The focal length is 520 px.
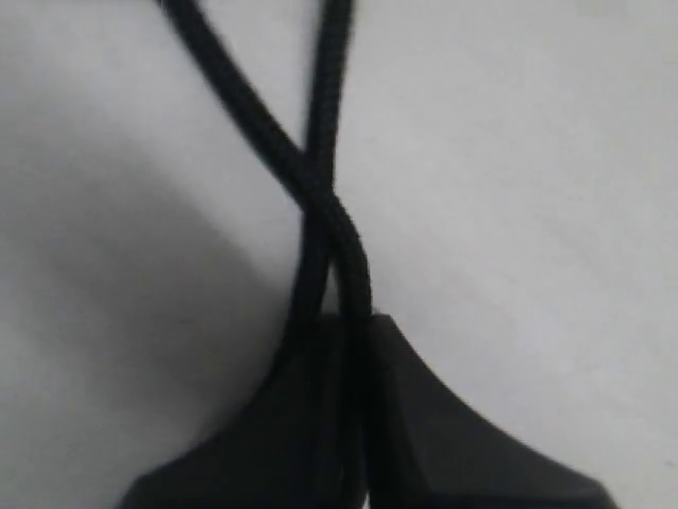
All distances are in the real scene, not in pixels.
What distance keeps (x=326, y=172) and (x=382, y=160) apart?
1.4 cm

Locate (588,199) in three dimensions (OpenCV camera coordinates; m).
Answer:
(0.064, -0.008, 0.133)

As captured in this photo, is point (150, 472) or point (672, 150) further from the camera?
point (672, 150)

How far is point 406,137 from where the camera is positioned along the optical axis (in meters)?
0.12

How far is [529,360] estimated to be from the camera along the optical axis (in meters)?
0.14

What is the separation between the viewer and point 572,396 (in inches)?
5.54

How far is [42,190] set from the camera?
100 millimetres

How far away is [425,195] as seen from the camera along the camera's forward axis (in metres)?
0.12

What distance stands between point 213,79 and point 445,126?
52 mm

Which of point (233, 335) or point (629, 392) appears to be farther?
point (629, 392)

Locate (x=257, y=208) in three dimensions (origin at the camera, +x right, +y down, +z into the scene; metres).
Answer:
(-0.017, -0.005, 0.111)

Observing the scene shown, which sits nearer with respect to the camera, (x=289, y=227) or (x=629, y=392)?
(x=289, y=227)

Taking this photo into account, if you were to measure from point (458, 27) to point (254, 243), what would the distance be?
66mm

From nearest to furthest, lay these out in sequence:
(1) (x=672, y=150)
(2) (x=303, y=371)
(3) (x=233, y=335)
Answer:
1. (2) (x=303, y=371)
2. (3) (x=233, y=335)
3. (1) (x=672, y=150)

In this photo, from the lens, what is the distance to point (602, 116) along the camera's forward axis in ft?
0.43

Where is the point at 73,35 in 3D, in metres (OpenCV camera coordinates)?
(-0.049, -0.037, 0.098)

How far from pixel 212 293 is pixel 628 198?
0.11 m

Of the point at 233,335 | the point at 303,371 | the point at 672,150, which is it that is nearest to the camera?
the point at 303,371

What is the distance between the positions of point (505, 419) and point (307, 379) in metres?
0.07

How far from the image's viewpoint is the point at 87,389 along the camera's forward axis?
0.11m

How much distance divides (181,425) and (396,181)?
2.80 inches

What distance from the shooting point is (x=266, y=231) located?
0.11 m

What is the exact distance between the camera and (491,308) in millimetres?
130
